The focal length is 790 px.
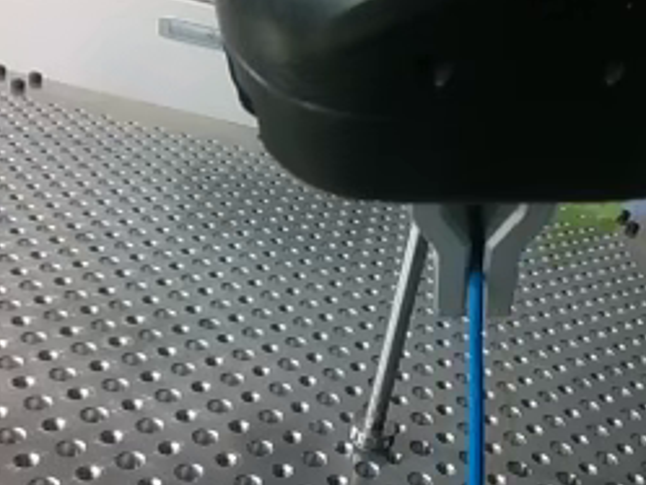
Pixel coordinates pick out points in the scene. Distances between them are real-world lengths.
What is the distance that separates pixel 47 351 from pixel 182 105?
871 millimetres

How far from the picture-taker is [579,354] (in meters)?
0.402

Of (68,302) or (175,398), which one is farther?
(68,302)

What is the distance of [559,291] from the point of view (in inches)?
18.63

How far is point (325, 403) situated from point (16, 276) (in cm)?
15.5

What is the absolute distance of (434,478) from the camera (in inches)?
11.34

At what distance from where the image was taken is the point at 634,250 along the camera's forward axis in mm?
574

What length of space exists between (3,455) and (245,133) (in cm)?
42.2

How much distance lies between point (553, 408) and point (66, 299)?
0.733ft

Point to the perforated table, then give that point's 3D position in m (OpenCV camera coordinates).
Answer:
(112, 364), at (-0.083, 0.049, 0.324)

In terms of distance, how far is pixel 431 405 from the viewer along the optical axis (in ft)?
1.095

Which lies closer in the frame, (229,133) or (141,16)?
(229,133)

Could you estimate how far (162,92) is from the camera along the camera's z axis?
1157mm

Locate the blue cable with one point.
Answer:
[473,413]

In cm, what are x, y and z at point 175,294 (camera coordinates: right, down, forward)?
(-7.0, 2.5, 38.8)

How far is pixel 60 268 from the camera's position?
39.1 centimetres

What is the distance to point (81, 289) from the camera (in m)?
0.374

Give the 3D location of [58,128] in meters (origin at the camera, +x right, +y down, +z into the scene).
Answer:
(-0.182, -0.079, 0.578)

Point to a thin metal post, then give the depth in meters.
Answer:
(393, 338), 0.285 meters

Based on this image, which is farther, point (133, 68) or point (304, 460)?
point (133, 68)
